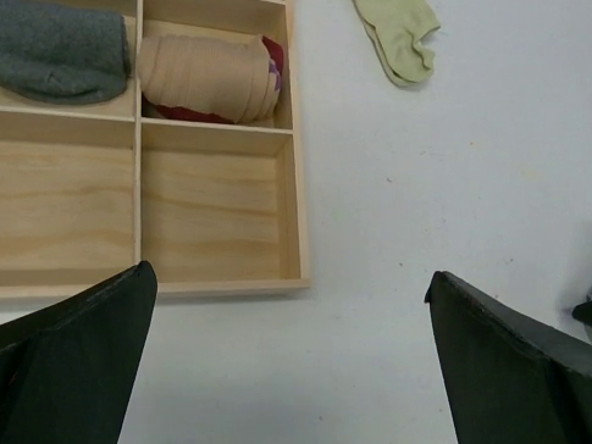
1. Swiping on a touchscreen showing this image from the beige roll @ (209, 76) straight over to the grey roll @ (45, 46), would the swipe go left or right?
left
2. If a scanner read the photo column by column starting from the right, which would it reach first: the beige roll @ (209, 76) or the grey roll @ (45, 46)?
the beige roll
